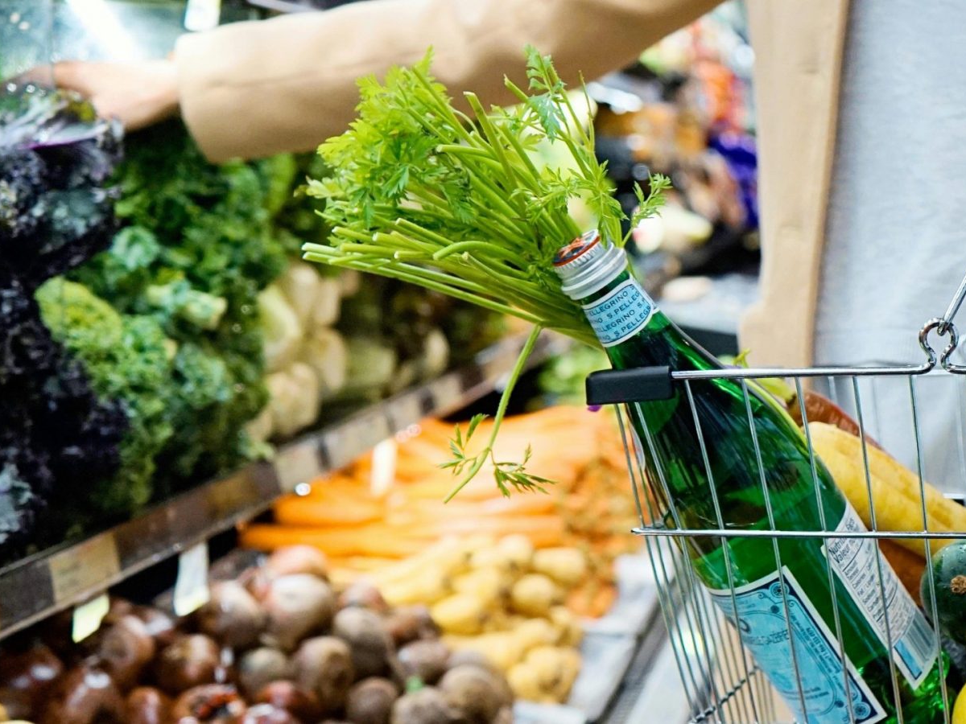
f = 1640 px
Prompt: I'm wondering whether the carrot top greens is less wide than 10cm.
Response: No

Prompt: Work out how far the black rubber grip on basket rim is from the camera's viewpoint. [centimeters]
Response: 77.5cm

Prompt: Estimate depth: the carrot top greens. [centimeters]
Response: 78.6cm

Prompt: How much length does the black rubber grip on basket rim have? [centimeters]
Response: 4.1cm

